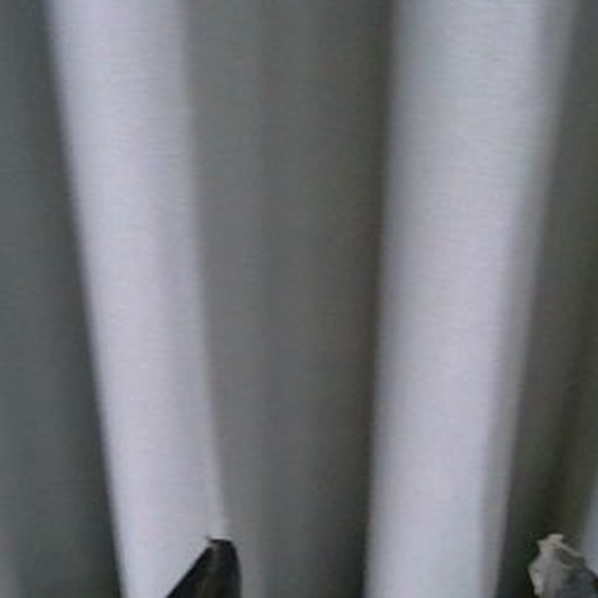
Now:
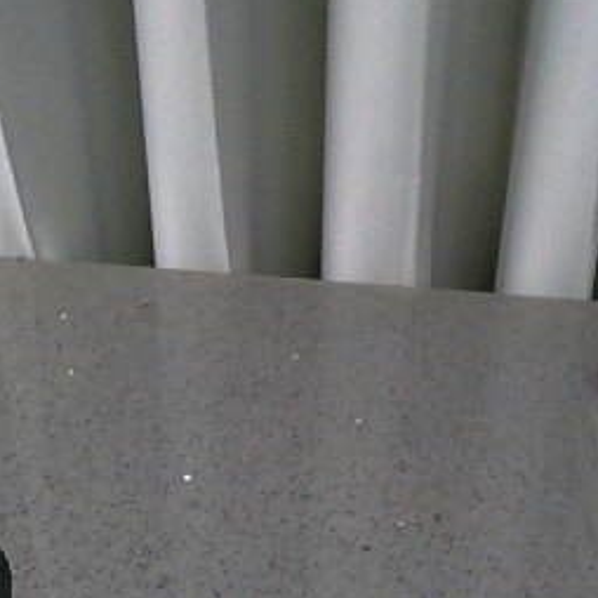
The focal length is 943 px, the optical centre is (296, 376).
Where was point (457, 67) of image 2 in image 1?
[271, 369]
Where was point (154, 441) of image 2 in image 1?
out of view
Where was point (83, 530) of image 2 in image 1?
out of view
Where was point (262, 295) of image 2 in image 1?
out of view
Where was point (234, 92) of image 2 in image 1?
out of view
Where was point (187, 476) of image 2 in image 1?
out of view
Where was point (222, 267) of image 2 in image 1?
out of view
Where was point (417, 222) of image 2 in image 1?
hidden
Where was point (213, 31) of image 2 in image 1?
out of view
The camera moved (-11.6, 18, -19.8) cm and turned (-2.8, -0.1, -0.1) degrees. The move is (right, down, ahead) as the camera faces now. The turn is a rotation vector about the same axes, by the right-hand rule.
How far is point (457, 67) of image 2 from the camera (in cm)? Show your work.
In image 1: (271, 369)
Lens distortion: small
Corrected for the turn = (271, 369) rotated by (2.8, 0.1, 0.1) degrees = (273, 323)
Shift in y = 323 - 67 = 256 px
Pixels from centre = 323 - 376 = -53 px
Depth = (focal length × move down - pixels from centre × move ahead) / shift = (943 × 18 - (-53) × (-19.8)) / 256 = (16974 - 1049.4) / 256 = 15924.6 / 256 = 62.2 cm
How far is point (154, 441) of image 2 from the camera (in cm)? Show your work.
In image 1: out of view, so can't triangulate
Depth by eye ≈ 52.2 cm
